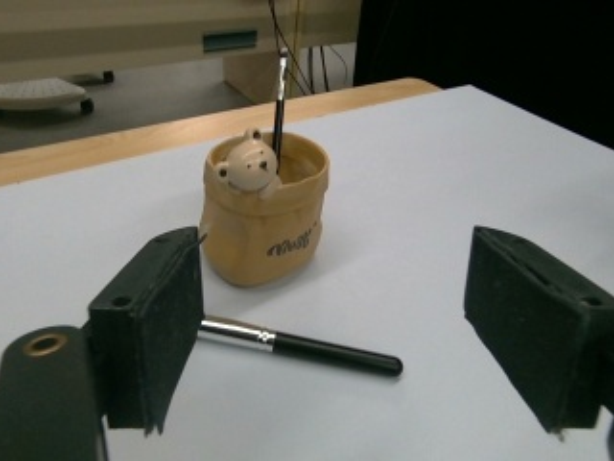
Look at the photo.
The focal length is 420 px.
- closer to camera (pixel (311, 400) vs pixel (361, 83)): Pixel (311, 400)
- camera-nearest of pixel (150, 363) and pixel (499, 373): Pixel (150, 363)
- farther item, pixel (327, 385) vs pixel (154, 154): Pixel (154, 154)
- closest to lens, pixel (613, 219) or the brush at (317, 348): The brush at (317, 348)
